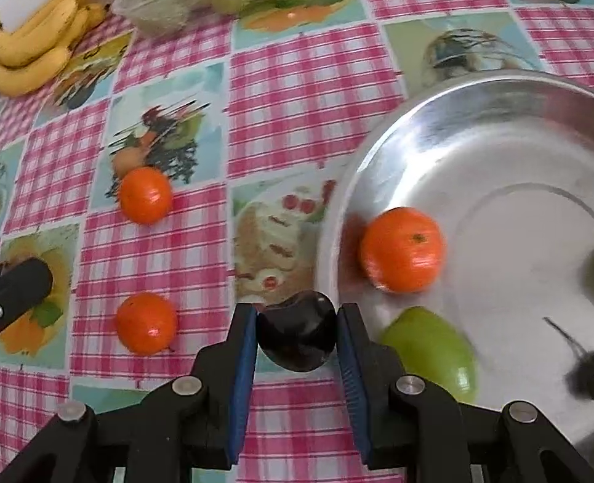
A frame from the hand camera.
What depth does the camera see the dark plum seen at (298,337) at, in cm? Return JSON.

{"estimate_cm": 11.5}

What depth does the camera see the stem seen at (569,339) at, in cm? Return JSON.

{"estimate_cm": 15.5}

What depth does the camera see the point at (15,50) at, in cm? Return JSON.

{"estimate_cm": 33.0}

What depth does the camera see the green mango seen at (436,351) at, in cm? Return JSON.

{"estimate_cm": 14.4}

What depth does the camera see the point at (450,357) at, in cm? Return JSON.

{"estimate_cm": 14.2}

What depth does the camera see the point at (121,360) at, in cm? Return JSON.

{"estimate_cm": 21.1}

